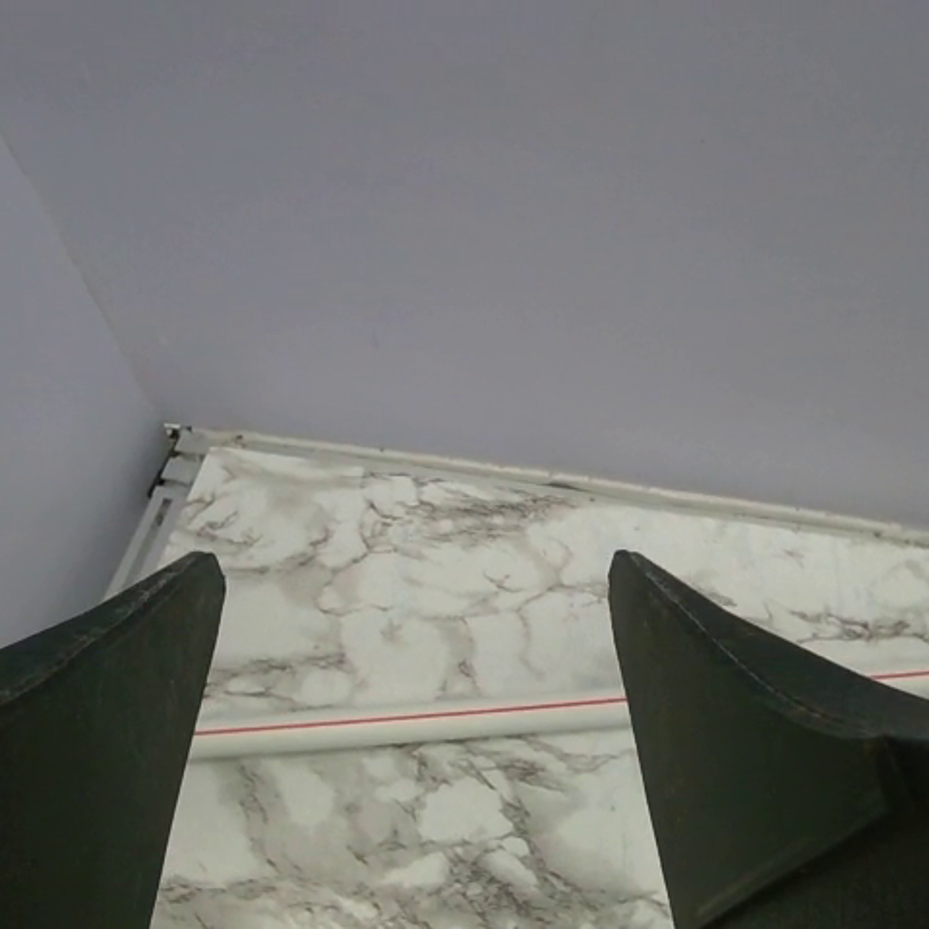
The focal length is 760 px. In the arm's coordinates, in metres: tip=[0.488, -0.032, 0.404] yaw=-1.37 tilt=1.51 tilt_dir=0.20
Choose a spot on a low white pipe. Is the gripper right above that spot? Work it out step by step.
Low white pipe: pixel (324, 730)
Spot straight below the gripper: (443, 879)
Error right in the picture: about -0.079 m
Error up in the picture: about 0.088 m
Picture right, in the arm's axes = (cos(yaw), sin(yaw)) = (cos(-1.37), sin(-1.37)) = (0.199, -0.980)
Picture up, in the arm's axes = (-sin(yaw), cos(yaw)) = (0.980, 0.199)
Move = error right * picture right + error up * picture up = -0.079 * (0.199, -0.980) + 0.088 * (0.980, 0.199) = (0.071, 0.095) m
Target = tip + move = (0.488, -0.032) + (0.071, 0.095) = (0.559, 0.063) m
Length of the move = sqrt(0.071^2 + 0.095^2) = 0.119 m
Lined up (within 0.02 m)? 0.119 >= 0.02, so no
